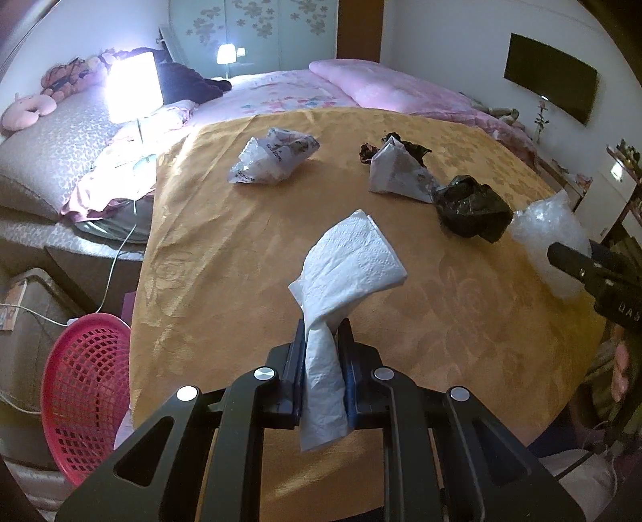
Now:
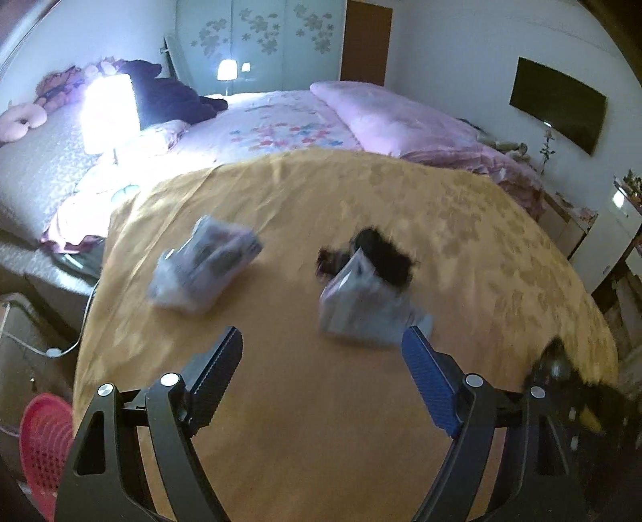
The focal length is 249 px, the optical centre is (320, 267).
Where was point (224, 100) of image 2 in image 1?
[227, 82]
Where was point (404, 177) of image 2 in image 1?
[410, 123]
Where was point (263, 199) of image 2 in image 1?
[305, 130]
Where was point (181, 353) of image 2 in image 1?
[264, 208]
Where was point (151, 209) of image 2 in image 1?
[208, 140]
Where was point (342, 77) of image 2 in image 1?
[338, 56]
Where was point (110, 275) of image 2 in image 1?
[181, 178]
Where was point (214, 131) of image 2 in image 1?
[224, 106]
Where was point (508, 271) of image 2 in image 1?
[499, 181]
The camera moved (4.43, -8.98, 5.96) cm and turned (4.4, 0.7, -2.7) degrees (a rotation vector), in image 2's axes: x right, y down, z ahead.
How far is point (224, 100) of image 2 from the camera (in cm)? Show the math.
Match in image 1: (227, 82)
Lens distortion: too large to triangulate
Estimated depth: about 126.0 cm
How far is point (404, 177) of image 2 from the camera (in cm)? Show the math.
Match in image 1: (410, 123)
Lens distortion: too large to triangulate
Estimated depth: about 32.0 cm
